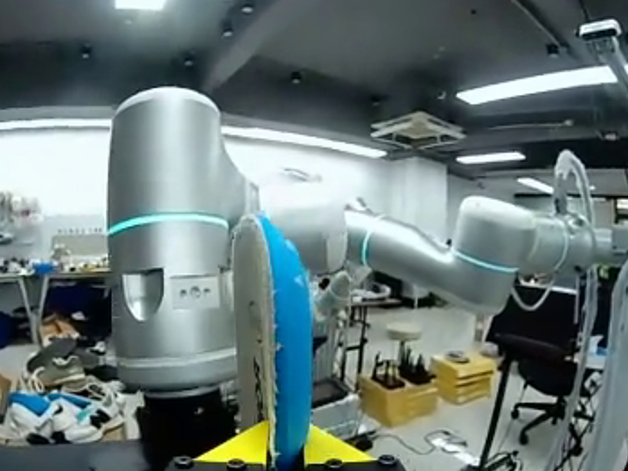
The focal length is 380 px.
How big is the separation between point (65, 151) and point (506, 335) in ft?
16.235

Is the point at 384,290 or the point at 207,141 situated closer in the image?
the point at 207,141

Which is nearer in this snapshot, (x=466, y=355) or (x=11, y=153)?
(x=466, y=355)

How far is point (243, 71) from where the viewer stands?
15.552 ft

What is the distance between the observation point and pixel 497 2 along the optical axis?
285.2 cm

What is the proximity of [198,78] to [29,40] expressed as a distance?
216.5 centimetres

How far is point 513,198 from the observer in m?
6.600

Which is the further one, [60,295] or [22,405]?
[60,295]

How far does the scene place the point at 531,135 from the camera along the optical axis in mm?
5076

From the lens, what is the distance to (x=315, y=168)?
597.5cm

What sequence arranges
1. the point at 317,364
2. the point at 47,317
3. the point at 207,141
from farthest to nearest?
the point at 47,317 > the point at 317,364 > the point at 207,141

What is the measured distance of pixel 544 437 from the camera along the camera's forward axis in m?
1.863

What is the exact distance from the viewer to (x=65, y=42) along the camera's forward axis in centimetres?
320.4

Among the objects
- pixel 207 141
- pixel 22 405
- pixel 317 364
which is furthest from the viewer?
pixel 317 364

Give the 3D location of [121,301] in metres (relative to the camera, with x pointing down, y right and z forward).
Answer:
(0.043, -0.134, 0.238)

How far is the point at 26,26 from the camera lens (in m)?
2.630

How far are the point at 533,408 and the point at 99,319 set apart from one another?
4.138m

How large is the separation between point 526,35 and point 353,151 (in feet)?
11.591

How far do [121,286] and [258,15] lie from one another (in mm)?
3360

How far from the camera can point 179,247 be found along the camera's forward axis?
245 mm

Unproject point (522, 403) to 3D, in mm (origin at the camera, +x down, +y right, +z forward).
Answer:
(1120, 1499, 2194)

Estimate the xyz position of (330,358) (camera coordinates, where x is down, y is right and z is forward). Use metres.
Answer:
(0.708, 0.099, 2.116)

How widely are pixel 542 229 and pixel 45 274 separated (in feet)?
14.670
